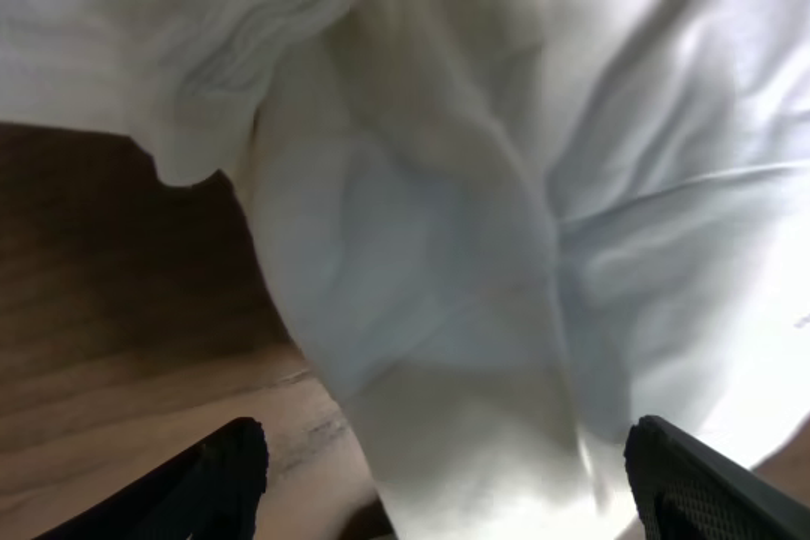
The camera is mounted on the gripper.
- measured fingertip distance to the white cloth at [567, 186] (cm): 5.9
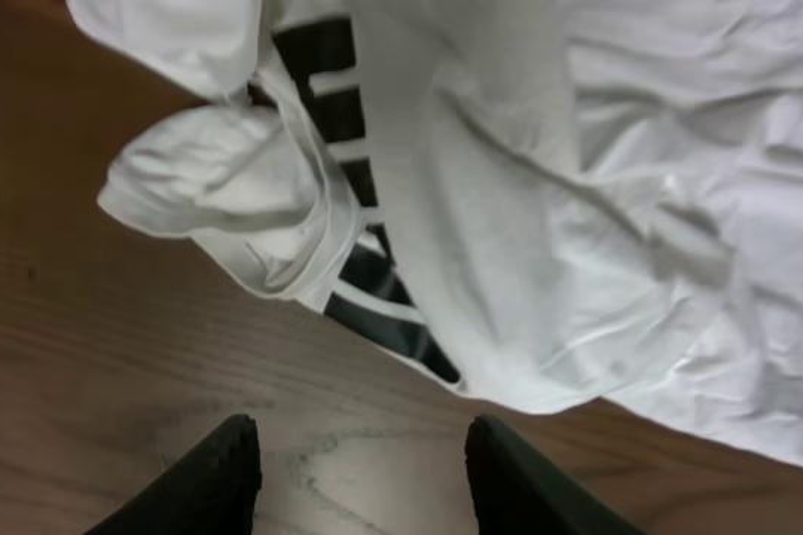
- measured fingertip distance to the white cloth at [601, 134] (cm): 23.4
